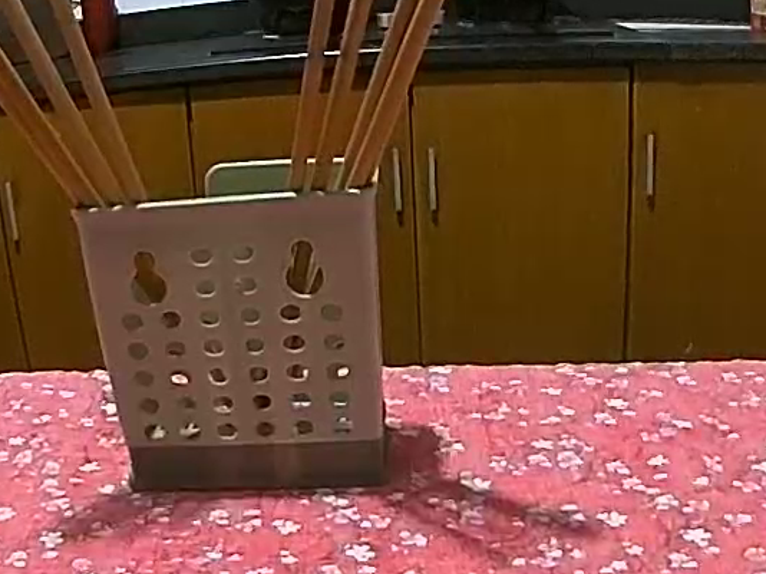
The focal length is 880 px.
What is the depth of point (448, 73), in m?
1.44
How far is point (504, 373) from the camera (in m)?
0.53
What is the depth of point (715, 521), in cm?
37.8
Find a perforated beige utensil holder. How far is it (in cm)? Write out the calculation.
Pixel: (238, 310)
Edge pixels: (102, 349), (379, 336)
Apparent size = sqrt((379 - 102)^2 + (349 - 336)^2) = 277 px
Actual size: about 12.9 cm
Depth = focal length * actual size / apparent size = 880 * 12.9 / 277 = 41.0 cm
